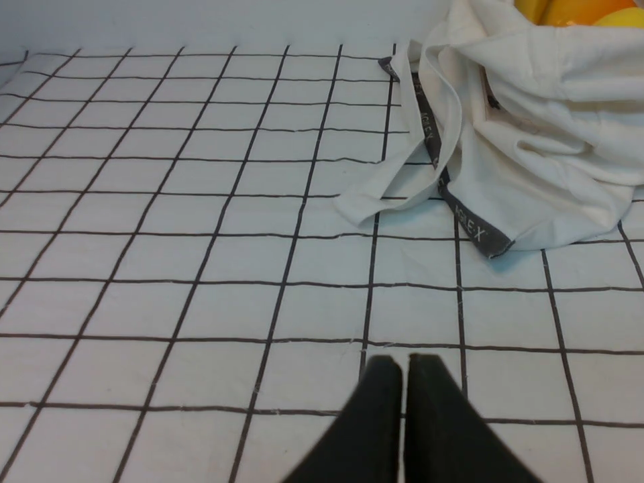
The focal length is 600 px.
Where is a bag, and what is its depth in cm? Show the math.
Location: (605, 113)
Edges: (576, 27), (576, 240)
Size in pixels = 240 - 27 = 213 px
Actual size ≈ 11.8 cm
Depth = focal length × actual size / size in pixels = 600 × 11.8 / 213 = 33.2 cm
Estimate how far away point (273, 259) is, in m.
0.342
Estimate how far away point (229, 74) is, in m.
0.512
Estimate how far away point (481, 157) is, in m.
0.371
